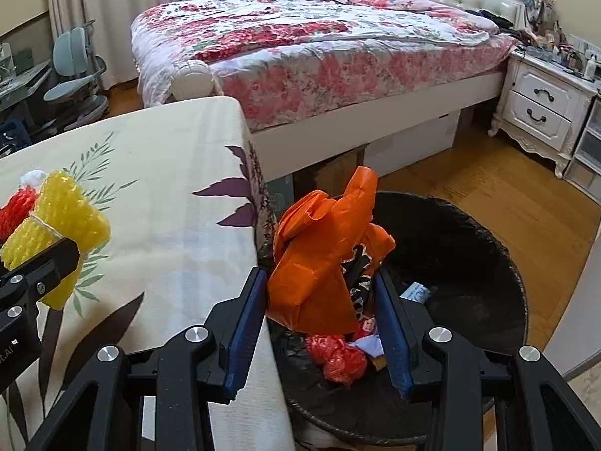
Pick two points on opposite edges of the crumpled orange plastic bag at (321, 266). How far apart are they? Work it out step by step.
Actual size: about 6.7 cm
Endpoints: (292, 330), (368, 168)
Size in the image = sqrt((368 - 292)^2 + (330 - 168)^2) = 179 px
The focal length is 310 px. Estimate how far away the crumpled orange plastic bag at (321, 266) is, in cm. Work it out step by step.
Distance from the camera = focal length * actual size / size in the image = 310 * 6.7 / 179 = 11.6 cm
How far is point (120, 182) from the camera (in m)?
0.261
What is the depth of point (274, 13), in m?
1.079
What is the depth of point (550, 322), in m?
0.746
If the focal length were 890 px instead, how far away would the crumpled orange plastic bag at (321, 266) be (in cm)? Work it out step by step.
Distance from the camera = focal length * actual size / size in the image = 890 * 6.7 / 179 = 33.3 cm
